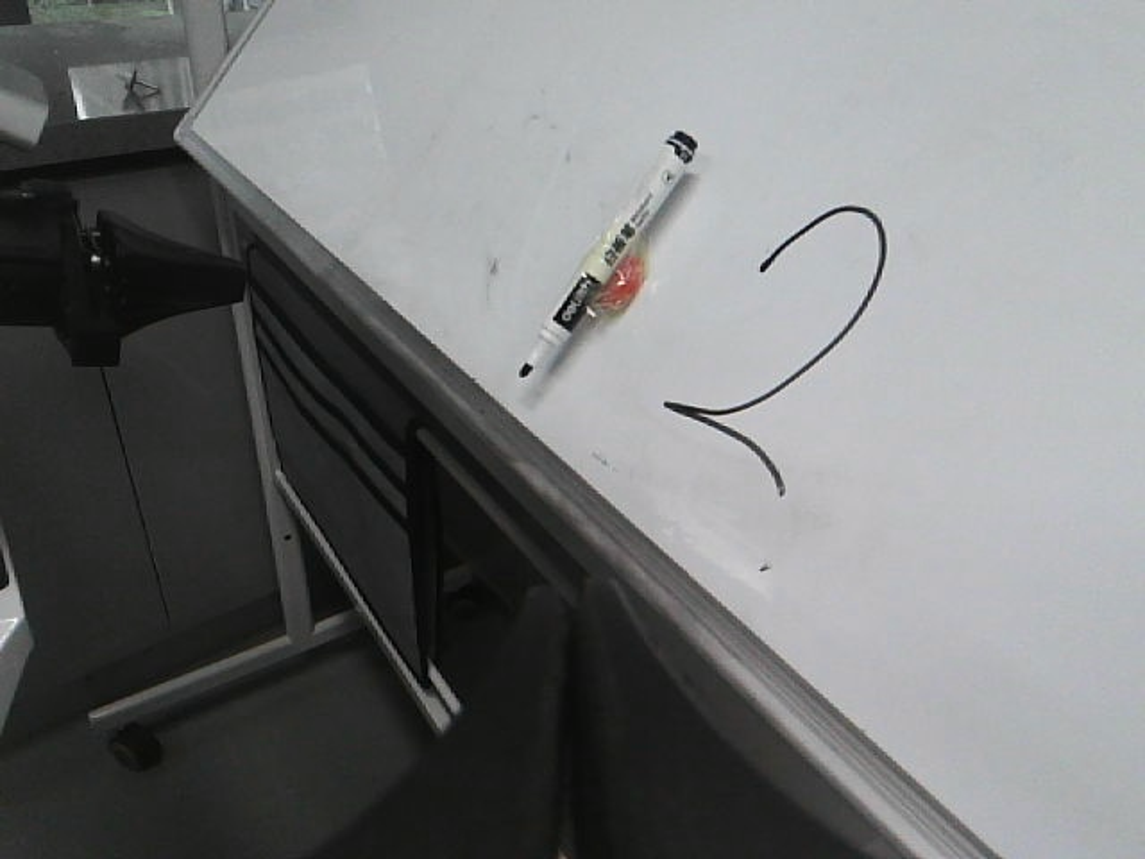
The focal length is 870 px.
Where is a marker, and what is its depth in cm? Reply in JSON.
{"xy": [605, 255], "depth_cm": 41.1}
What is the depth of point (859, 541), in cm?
31.1
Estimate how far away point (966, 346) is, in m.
0.31
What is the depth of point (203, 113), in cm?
86.9
